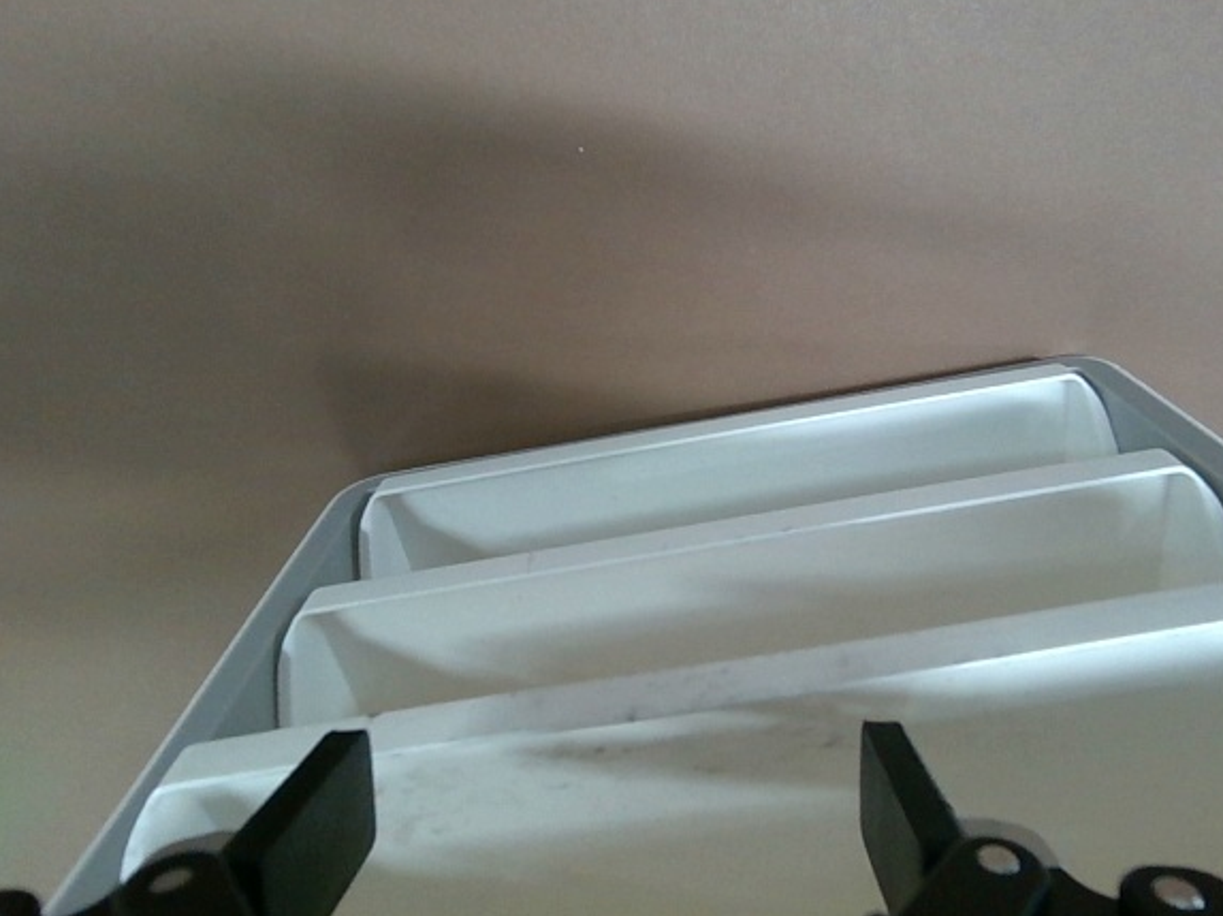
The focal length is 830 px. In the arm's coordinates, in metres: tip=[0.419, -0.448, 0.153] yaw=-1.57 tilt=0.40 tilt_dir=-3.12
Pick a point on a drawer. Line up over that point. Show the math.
Drawer: pixel (728, 761)
Going straight down, the gripper lands at: (621, 735)
Offset right in the picture ≈ 0.022 m
Offset up in the picture ≈ -0.007 m
Picture right, in the arm's axes = (cos(yaw), sin(yaw)) = (cos(-1.57), sin(-1.57)) = (0.001, -1.000)
Picture up, in the arm's axes = (-sin(yaw), cos(yaw)) = (1.000, 0.001)
Move = offset right * picture right + offset up * picture up = 0.022 * (0.001, -1.000) + (-0.007) * (1.000, 0.001) = (-0.007, -0.022) m
Target = tip + move = (0.419, -0.448) + (-0.007, -0.022) = (0.412, -0.470) m
Length of the move = sqrt((-0.007)^2 + (-0.022)^2) = 0.023 m
Lined up before moving (within 0.02 m)? 0.023 >= 0.02, so no
